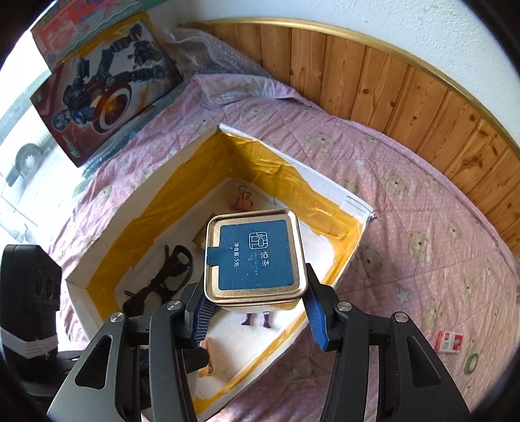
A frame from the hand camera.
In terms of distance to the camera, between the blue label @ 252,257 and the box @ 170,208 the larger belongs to the box.
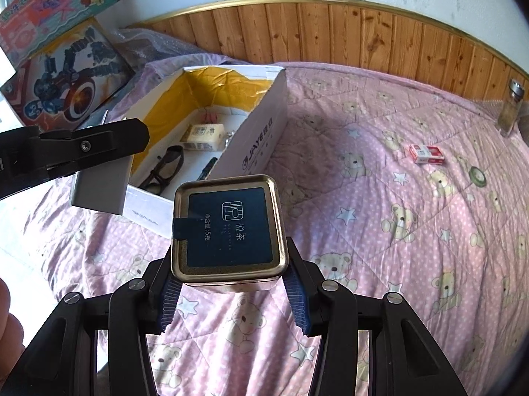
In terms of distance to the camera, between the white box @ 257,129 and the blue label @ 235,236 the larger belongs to the white box.
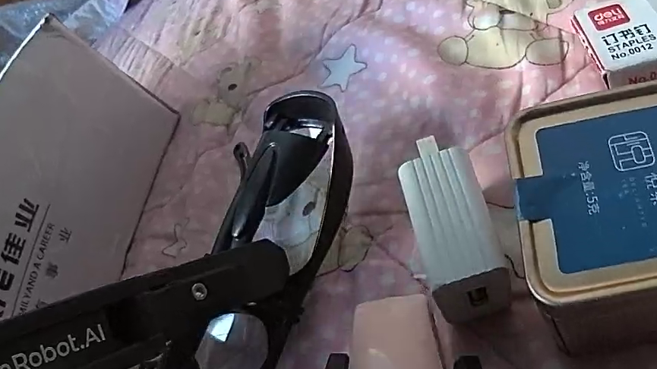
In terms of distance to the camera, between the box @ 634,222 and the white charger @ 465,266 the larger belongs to the white charger.
